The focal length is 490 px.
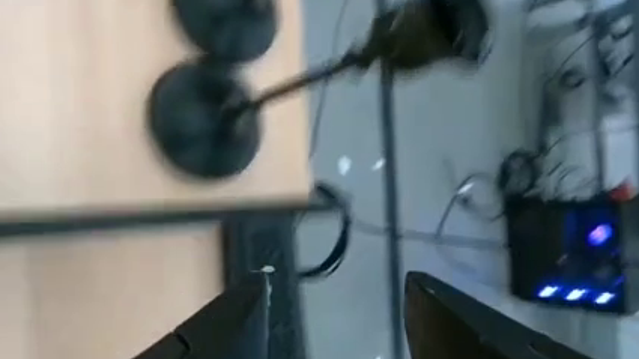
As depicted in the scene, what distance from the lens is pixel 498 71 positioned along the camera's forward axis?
2.326 m

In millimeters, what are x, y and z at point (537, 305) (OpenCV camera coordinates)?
(1042, 609, 2366)

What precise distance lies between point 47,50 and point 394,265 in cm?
166.5

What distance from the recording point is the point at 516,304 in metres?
2.293

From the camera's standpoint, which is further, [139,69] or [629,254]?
[629,254]

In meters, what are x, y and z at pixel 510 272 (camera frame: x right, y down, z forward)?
(0.879, 0.434, 2.285)

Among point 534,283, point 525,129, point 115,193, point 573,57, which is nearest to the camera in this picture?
point 115,193

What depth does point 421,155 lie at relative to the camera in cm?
193.5

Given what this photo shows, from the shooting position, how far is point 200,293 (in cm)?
42.9

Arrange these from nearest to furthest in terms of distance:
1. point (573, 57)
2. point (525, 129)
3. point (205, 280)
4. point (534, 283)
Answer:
point (205, 280), point (534, 283), point (525, 129), point (573, 57)

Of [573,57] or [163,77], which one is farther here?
[573,57]

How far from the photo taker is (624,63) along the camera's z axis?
2474 millimetres

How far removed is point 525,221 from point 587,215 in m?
0.258

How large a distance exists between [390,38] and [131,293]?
32.3cm

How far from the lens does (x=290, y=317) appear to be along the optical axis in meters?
0.480

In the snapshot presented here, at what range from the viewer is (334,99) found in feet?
5.446

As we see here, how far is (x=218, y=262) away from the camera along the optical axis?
44.1cm

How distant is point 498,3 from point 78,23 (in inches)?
96.20

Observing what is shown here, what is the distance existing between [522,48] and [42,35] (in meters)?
2.572

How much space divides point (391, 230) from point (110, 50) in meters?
1.614

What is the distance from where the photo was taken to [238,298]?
0.087m

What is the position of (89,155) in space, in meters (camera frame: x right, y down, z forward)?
(-0.116, -0.012, 0.237)
